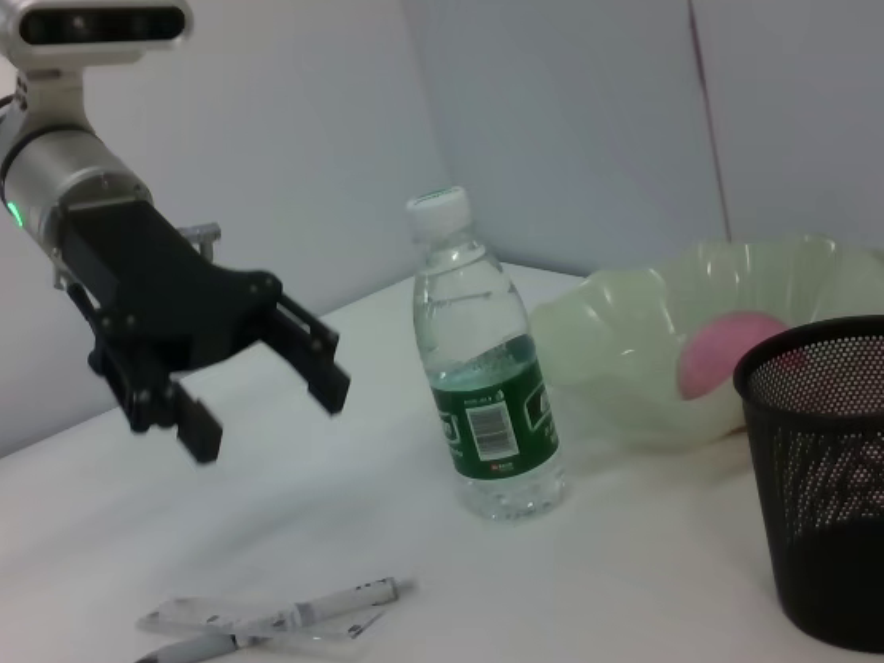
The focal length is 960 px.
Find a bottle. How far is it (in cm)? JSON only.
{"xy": [476, 345], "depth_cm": 48.7}
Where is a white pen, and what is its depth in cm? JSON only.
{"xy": [221, 639], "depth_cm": 48.4}
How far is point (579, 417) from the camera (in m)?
0.610
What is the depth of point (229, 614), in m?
0.517
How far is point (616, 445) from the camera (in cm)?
56.5
